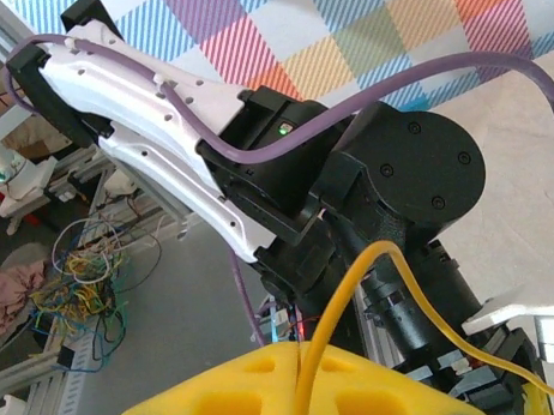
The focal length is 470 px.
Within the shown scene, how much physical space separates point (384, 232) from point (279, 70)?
0.54 m

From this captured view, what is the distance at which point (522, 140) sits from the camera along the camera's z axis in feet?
1.91

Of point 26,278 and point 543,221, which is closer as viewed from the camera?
point 543,221

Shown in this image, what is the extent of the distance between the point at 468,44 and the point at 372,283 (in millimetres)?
562

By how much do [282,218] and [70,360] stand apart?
0.64 meters

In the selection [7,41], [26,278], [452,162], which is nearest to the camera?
[452,162]

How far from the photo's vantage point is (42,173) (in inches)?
50.77

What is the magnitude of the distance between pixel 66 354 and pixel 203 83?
62.1cm

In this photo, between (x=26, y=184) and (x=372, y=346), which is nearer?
(x=372, y=346)

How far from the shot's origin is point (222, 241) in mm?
770

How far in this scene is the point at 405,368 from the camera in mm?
274

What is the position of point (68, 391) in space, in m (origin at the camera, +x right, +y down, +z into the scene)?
(-0.320, 0.283, 0.741)

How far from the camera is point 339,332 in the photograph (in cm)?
53.5

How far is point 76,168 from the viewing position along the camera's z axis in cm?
125.1

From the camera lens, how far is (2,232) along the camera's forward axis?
344.6 cm

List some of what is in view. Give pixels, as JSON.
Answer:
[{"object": "yellow cable", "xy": [380, 246]}]

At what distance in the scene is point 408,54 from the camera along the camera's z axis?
2.314 ft

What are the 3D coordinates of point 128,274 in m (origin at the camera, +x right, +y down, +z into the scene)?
(-0.262, 0.117, 0.847)
